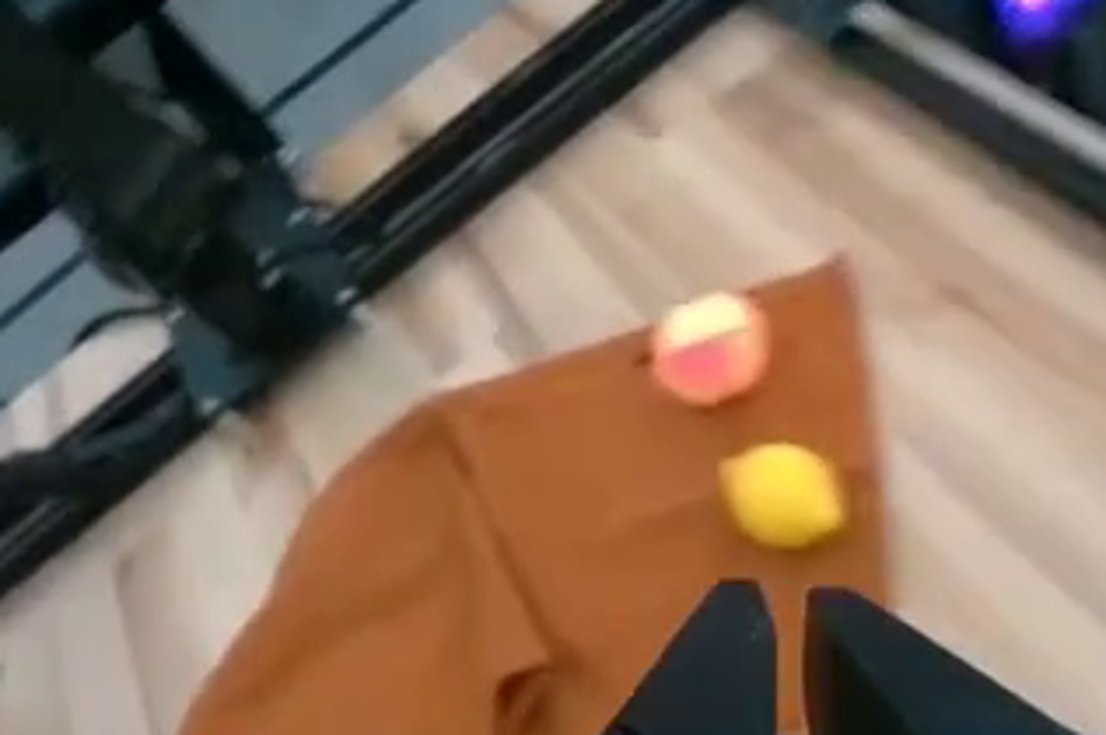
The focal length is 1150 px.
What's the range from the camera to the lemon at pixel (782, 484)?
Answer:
I'd say 47.2 cm.
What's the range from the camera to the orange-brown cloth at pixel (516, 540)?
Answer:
I'd say 55.5 cm.
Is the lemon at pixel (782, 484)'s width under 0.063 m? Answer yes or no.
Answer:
Yes.
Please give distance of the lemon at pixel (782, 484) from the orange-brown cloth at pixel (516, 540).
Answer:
The distance is about 14.9 cm.
